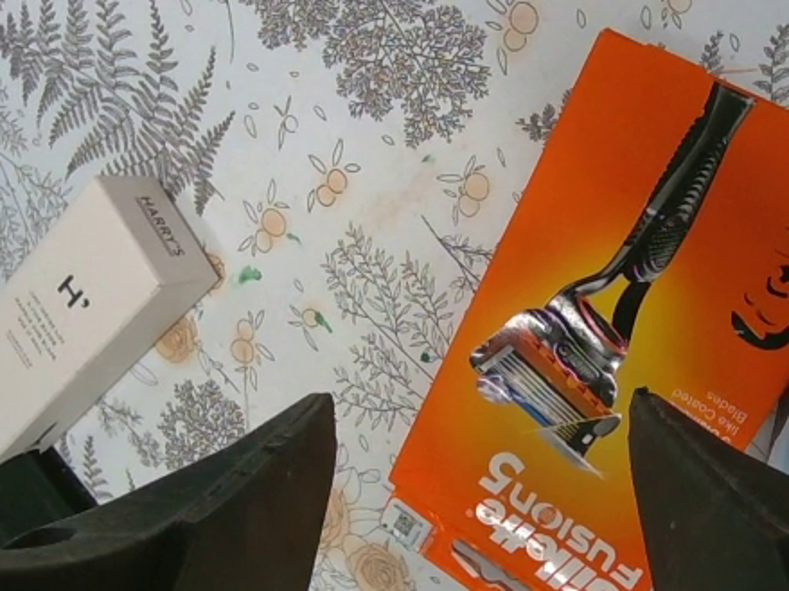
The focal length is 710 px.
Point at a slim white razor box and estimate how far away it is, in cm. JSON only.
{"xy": [121, 266], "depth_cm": 28.9}
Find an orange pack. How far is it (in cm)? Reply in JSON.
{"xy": [696, 229], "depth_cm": 20.9}
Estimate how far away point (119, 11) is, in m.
0.312
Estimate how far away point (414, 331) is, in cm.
28.0
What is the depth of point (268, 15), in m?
0.282
